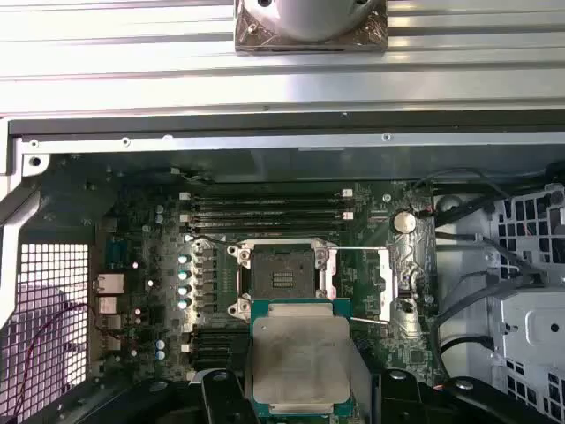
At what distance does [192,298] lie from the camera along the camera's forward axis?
0.325 meters

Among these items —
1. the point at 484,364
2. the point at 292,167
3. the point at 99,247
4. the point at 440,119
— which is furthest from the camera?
the point at 484,364

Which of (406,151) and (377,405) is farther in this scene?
(406,151)

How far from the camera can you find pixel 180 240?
330 millimetres

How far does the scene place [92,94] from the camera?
36.8 cm

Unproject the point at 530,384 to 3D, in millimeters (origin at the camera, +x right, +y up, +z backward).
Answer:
(209, -141, -290)

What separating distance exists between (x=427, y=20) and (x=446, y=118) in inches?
9.78

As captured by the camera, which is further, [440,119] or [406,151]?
[406,151]

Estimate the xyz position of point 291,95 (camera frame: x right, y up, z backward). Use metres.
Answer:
(0.012, 0.124, -0.362)

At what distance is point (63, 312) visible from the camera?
25.9cm

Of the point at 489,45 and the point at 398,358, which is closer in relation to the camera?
the point at 398,358

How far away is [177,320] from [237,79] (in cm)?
24.9

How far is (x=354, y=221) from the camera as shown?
1.072 feet

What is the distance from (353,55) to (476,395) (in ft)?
1.126

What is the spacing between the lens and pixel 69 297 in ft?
0.876

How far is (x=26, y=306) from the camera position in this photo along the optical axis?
223mm

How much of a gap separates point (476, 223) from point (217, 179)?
25.6cm

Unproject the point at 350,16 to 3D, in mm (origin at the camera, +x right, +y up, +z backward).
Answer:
(69, 194, -339)

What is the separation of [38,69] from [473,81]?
18.04 inches

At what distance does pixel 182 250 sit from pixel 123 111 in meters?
0.163

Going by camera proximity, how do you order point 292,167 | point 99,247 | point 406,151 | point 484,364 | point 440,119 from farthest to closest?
point 484,364
point 99,247
point 292,167
point 406,151
point 440,119

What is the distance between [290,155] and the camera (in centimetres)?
23.9

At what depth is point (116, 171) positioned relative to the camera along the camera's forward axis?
0.276m
